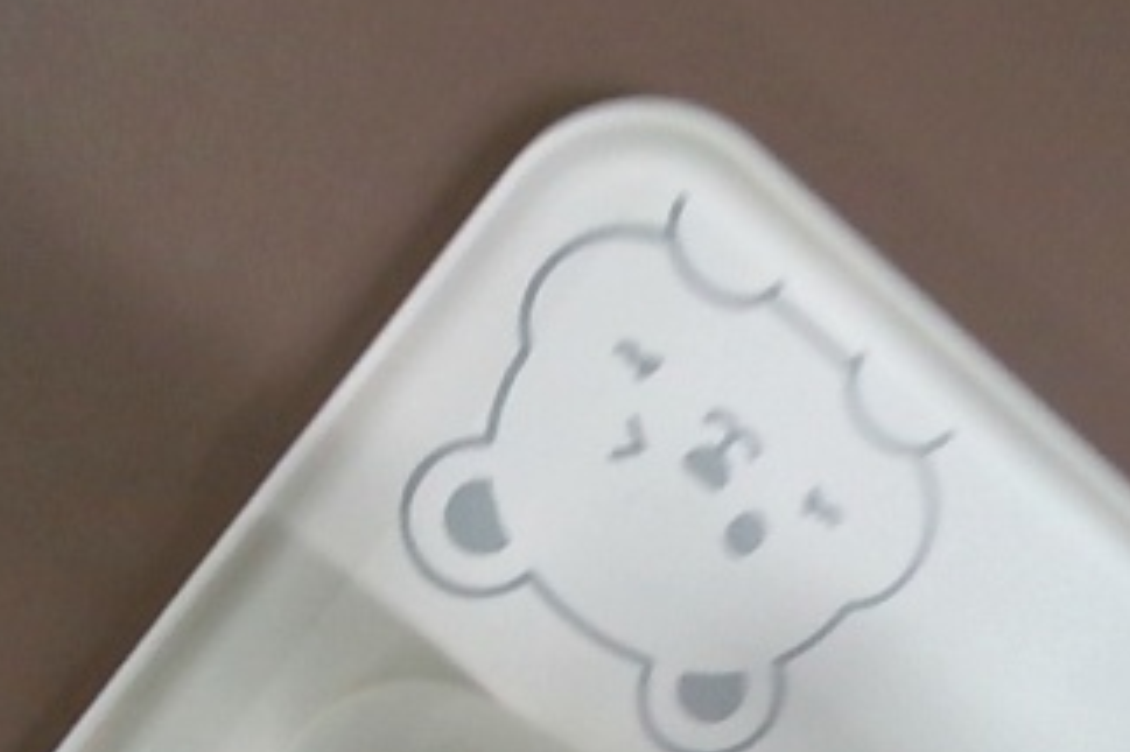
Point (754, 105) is 0.0 cm above the work surface.
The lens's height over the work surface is 26.5 cm.
